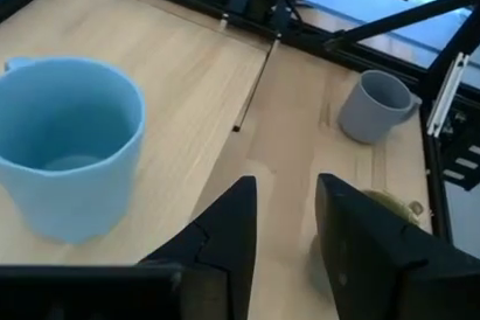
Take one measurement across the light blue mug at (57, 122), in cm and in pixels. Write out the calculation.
Real size ≈ 11.1 cm
Edge pixels: (36, 231), (70, 58)
Apparent size = √((70 - 36)² + (231 - 58)²) = 176 px
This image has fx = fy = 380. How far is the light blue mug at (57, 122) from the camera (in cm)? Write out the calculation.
Distance from the camera = focal length · real size / apparent size = 380 · 11.1 / 176 = 24.0 cm
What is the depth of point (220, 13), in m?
0.735
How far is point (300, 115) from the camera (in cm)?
61.9
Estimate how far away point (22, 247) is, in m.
0.244
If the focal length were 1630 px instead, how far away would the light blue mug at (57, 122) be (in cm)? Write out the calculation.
Distance from the camera = focal length · real size / apparent size = 1630 · 11.1 / 176 = 102.8 cm
